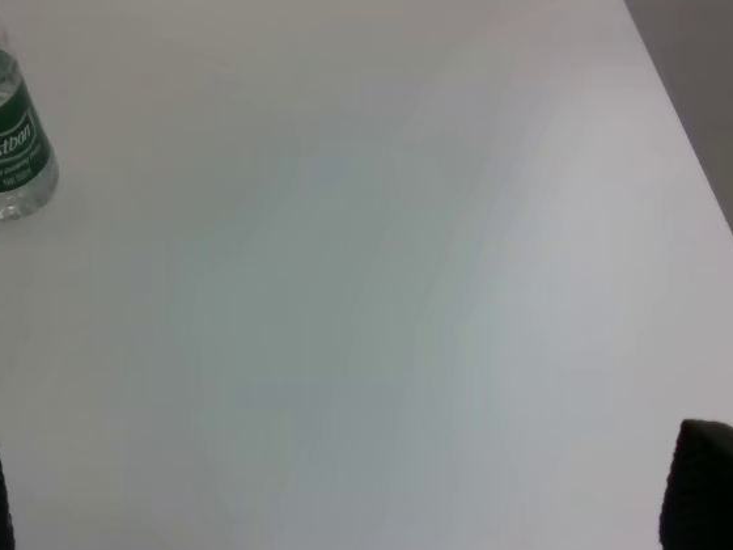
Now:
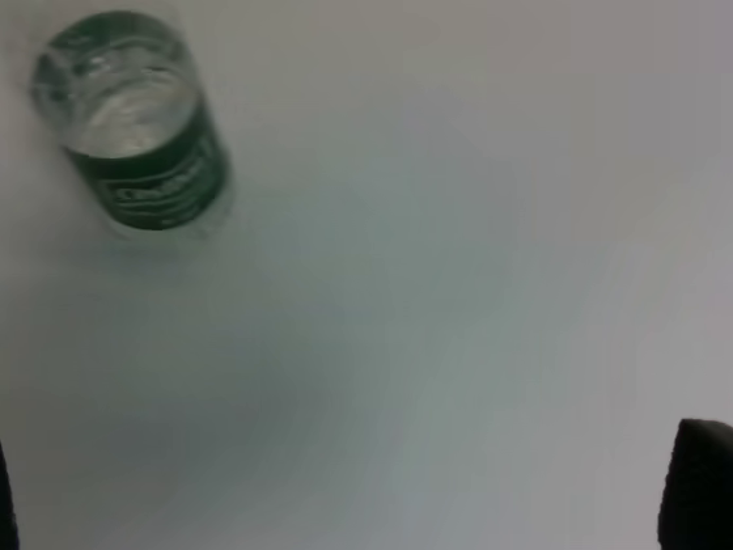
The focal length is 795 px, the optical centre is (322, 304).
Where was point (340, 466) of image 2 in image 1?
[182, 306]
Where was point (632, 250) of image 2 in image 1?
[357, 164]
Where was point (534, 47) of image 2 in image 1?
[276, 65]
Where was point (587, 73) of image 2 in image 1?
[313, 75]
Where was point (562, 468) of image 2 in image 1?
[331, 285]
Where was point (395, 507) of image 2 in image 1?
[223, 322]
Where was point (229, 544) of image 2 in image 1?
[108, 361]
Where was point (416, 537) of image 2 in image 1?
[240, 337]
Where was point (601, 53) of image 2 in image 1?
[320, 63]
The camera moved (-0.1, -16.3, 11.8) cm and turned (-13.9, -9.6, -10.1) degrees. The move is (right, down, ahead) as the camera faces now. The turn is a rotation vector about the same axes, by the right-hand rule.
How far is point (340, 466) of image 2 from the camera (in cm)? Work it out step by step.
Same point in image 1: (182, 306)
Lens distortion: small
Without the rotation = (182, 306) rotated by (13.9, 9.6, 10.1) degrees = (333, 98)
Parallax in y = 98 - 466 = -368 px
Pixels from centre = 98 - 304 = -206 px
Depth = (focal length * move down - pixels from centre * move ahead) / parallax = (795 * (-16.3) - (-206) * 11.8) / (-368) = (-12958.5 - (-2430.8)) / (-368) = -10527.7 / (-368) = 28.6 cm
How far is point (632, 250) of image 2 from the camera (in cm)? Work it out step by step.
Same point in image 1: (357, 164)
Lens distortion: small
Without the rotation = (357, 164) rotated by (13.9, 9.6, 10.1) degrees = (546, -32)
Parallax in y = -32 - 250 = -282 px
Pixels from centre = -32 - 304 = -336 px
Depth = (focal length * move down - pixels from centre * move ahead) / parallax = (795 * (-16.3) - (-336) * 11.8) / (-282) = (-12958.5 - (-3964.8)) / (-282) = -8993.7 / (-282) = 31.9 cm
